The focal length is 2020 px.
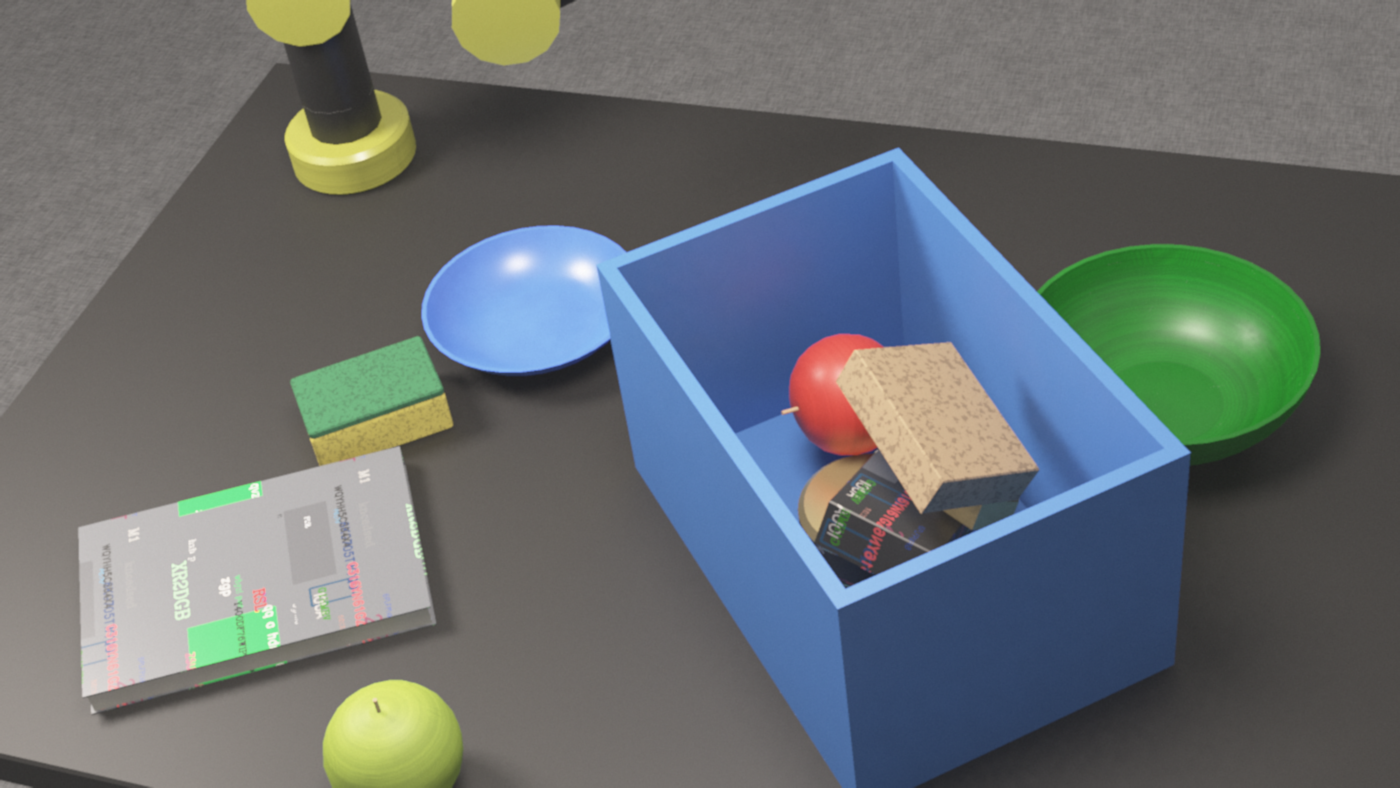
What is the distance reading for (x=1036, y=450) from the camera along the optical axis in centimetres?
117.5

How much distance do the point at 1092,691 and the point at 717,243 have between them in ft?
1.099

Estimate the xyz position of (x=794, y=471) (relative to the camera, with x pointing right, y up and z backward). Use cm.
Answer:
(5.9, -4.9, -126.8)

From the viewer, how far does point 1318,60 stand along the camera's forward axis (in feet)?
9.795

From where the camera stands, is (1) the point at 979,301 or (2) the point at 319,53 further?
(2) the point at 319,53

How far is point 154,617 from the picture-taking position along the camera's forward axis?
1.221 m

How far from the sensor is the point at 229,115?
320.7 centimetres

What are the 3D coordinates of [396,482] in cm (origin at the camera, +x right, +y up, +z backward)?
(-19.2, -5.6, -128.1)

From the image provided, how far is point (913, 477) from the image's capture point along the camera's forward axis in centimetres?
107.8

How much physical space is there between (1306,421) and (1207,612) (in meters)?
0.169

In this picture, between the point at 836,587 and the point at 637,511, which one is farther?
the point at 637,511

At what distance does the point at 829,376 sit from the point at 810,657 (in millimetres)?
204

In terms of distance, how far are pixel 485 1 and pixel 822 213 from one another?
0.288 m

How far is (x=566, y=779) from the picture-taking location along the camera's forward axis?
112.2cm

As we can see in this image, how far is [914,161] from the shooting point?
58.43 inches

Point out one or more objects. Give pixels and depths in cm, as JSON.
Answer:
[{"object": "sponge", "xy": [372, 402], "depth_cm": 130.9}, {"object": "bowl", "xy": [1194, 339], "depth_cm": 130.2}]

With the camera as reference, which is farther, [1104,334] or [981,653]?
[1104,334]

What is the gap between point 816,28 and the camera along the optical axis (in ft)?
10.480
